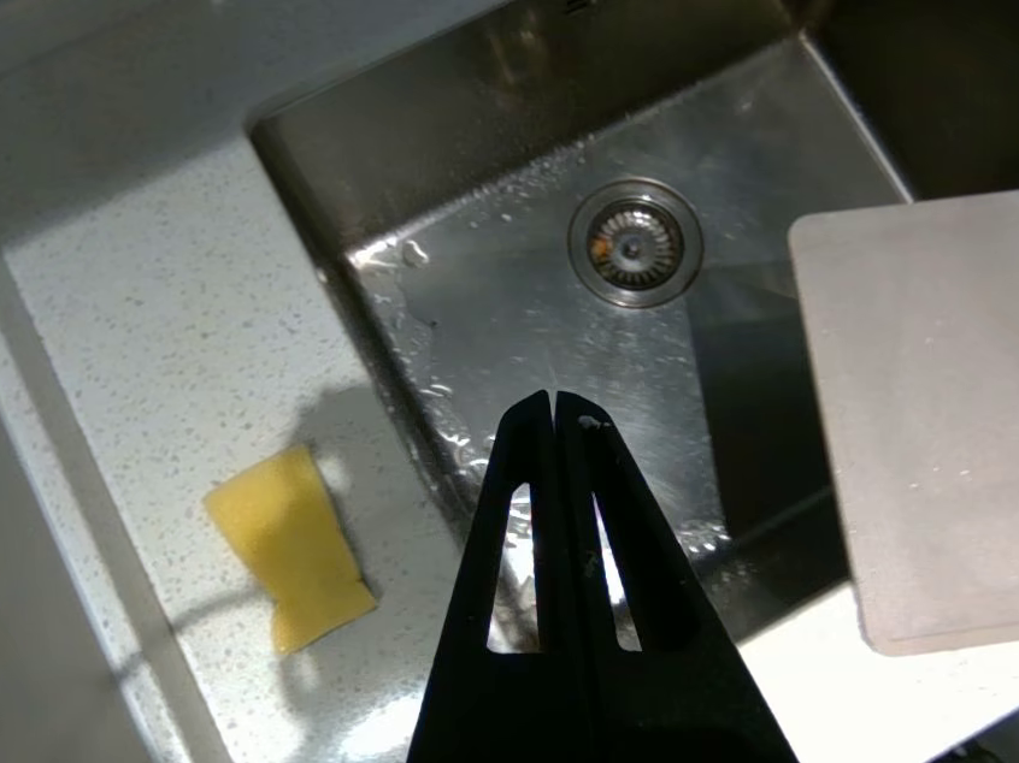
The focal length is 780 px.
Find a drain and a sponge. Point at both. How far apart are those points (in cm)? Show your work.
Drain: pixel (637, 244), depth ≈ 67.8 cm
Sponge: pixel (267, 507), depth ≈ 40.8 cm
Difference across the image ≈ 32.0 cm
Depth difference = 67.8 - 40.8 = 27.0 cm
Total distance = √(difference across the image² + depth difference²) = √(32.0² + 27.0²) = 41.9 cm
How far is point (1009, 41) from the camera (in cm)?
54.1
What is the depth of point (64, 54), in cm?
45.2
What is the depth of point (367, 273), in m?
0.660
